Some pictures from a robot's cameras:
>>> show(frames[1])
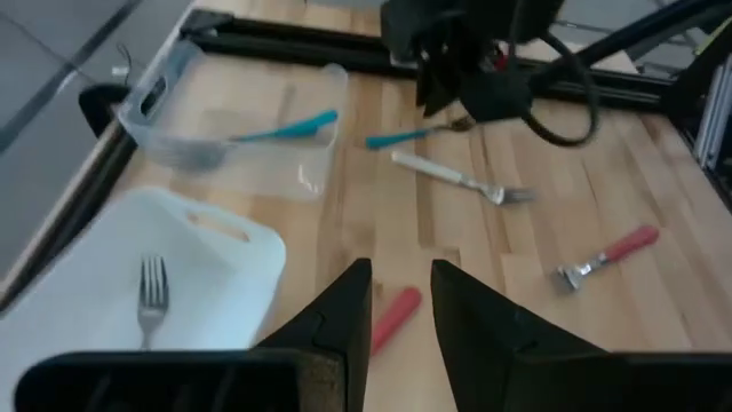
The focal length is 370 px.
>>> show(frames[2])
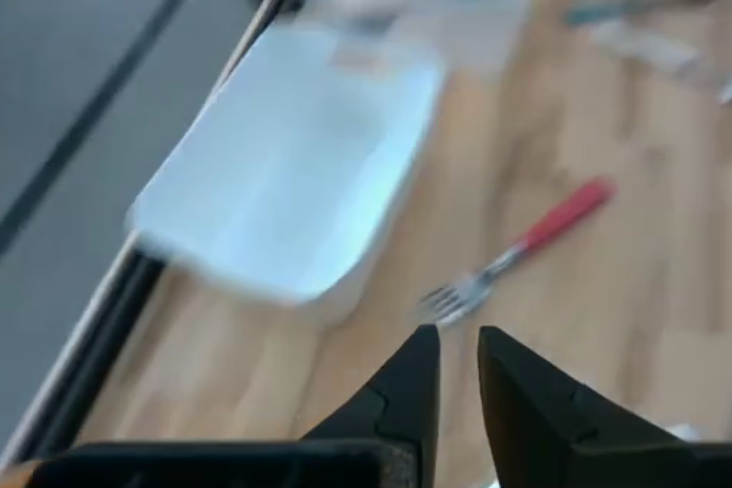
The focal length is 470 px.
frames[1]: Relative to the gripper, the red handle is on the right.
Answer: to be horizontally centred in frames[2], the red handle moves left.
